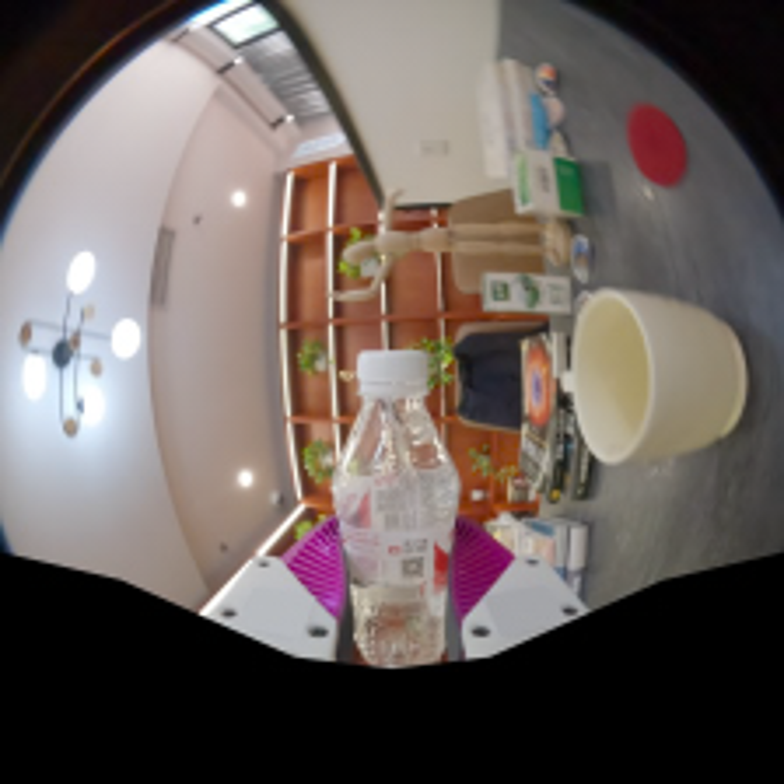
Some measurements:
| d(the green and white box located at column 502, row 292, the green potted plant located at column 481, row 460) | 89.7 inches. |
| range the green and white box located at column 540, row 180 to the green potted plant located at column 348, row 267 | 82.4 inches. |
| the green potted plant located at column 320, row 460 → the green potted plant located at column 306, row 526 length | 23.3 inches. |
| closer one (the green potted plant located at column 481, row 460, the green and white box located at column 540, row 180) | The green and white box. |
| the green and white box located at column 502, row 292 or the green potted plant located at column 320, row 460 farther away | The green potted plant. |
